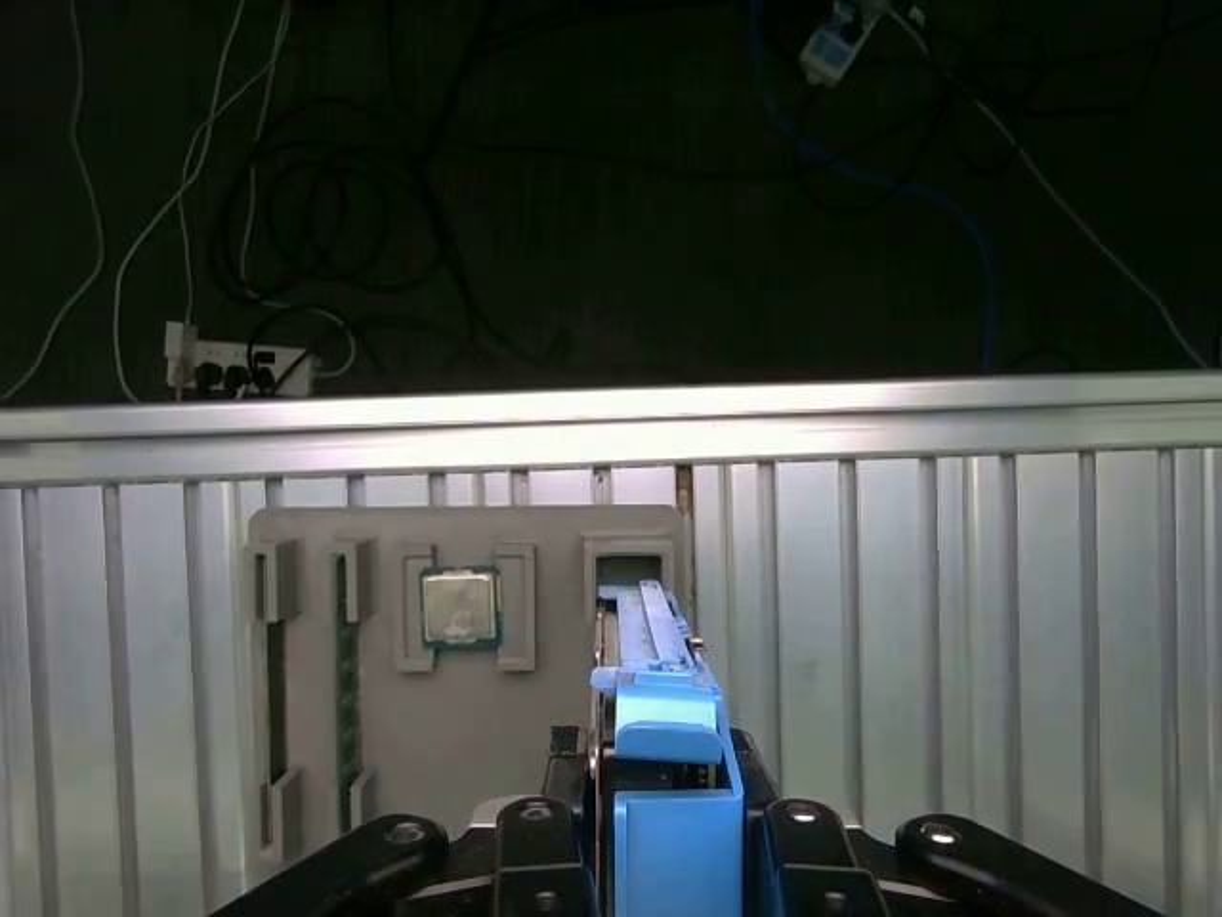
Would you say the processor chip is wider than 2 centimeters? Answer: Yes
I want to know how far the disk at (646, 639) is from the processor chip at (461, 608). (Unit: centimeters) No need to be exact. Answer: 18 centimeters
